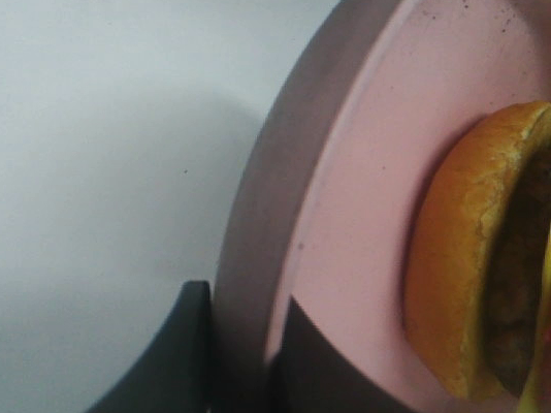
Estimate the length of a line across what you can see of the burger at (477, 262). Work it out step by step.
Real size ~ 8.2 cm
Edge pixels: (477, 123), (477, 401)
Size in the image = 401 - 123 = 278 px
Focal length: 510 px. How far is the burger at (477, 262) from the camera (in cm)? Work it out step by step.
Distance from the camera = focal length * real size / size in the image = 510 * 8.2 / 278 = 15.0 cm
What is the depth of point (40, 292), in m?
0.222
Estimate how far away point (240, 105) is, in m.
0.300
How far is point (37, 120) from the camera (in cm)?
22.5
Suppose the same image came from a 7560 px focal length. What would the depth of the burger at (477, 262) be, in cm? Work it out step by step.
Distance from the camera = focal length * real size / size in the image = 7560 * 8.2 / 278 = 223.0 cm
